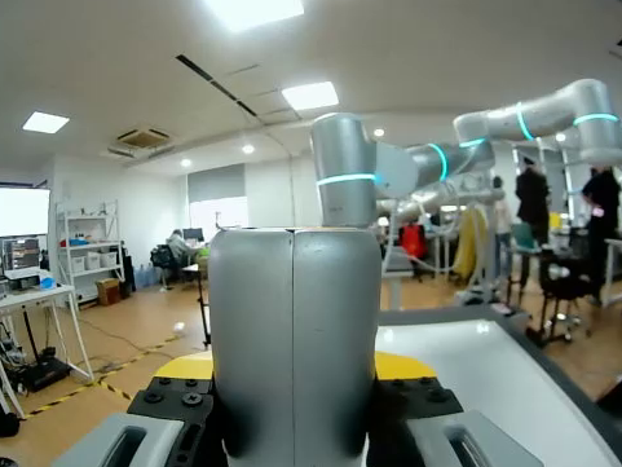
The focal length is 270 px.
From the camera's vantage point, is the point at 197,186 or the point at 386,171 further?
the point at 197,186

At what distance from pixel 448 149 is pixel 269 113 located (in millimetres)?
3400

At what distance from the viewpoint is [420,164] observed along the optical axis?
1.876 feet

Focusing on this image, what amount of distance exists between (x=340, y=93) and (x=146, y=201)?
4204mm

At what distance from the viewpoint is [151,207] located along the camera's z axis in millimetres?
4913

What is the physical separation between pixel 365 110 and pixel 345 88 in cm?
77.3

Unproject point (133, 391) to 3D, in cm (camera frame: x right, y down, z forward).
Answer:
(-119.4, 107.9, 134.6)

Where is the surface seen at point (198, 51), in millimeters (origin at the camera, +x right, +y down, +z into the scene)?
(-968, -1612, 1868)

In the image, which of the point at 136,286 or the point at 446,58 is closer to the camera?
the point at 446,58

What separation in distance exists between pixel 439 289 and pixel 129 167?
582.7 cm

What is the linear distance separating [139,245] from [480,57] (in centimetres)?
611.3

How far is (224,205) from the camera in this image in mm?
5205

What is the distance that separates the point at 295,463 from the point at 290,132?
439.5 cm

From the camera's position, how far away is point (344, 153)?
1.380 feet

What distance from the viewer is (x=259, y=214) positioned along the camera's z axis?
16.999 feet

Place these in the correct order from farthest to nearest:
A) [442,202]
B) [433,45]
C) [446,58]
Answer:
[446,58]
[433,45]
[442,202]

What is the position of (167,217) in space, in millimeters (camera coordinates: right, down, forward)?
(-3026, -335, 5229)

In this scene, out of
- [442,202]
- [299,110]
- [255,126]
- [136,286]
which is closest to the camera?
[442,202]

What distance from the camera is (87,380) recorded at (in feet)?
4.265

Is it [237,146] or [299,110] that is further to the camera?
[237,146]

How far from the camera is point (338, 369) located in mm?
68

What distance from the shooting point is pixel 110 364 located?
64.76 inches

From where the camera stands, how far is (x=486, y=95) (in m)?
2.812
